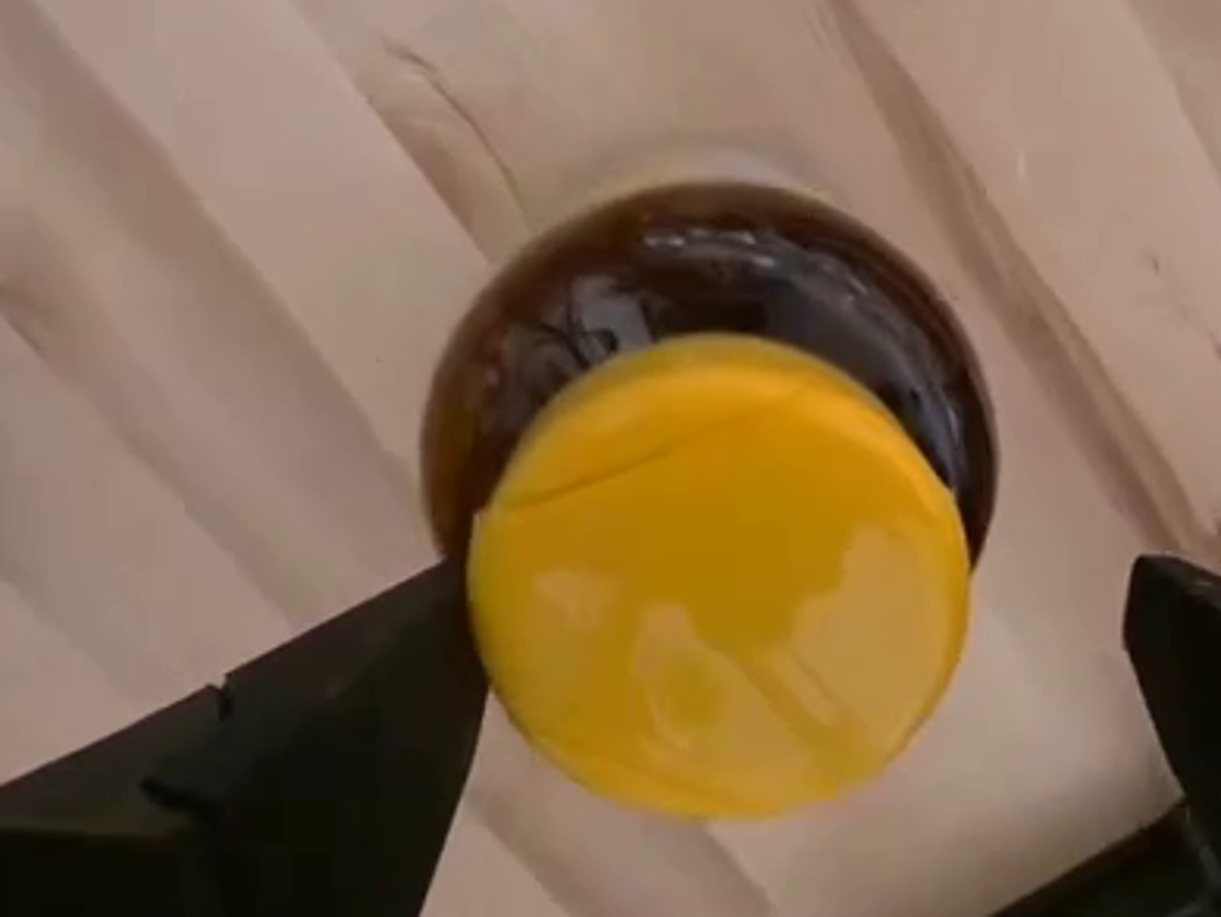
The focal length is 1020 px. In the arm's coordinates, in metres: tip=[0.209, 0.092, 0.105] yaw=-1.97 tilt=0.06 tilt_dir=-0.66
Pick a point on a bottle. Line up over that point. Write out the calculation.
Bottle: pixel (712, 417)
Where the gripper would land: (821, 595)
Error right in the image ≈ -0.011 m
Error up in the image ≈ 0.024 m
Image right, in the arm's axes = (cos(yaw), sin(yaw)) = (cos(-1.97), sin(-1.97)) = (-0.389, -0.921)
Image up, in the arm's axes = (-sin(yaw), cos(yaw)) = (0.921, -0.389)
Move = error right × image right + error up × image up = -0.011 × (-0.389, -0.921) + 0.024 × (0.921, -0.389) = (0.026, 0.001) m
Target = tip + move = (0.209, 0.092) + (0.026, 0.001) = (0.235, 0.093) m
Length of the move = √(0.026² + 0.001²) = 0.026 m
Lined up before moving (within 0.02 m)? 0.026 ≥ 0.02, so no
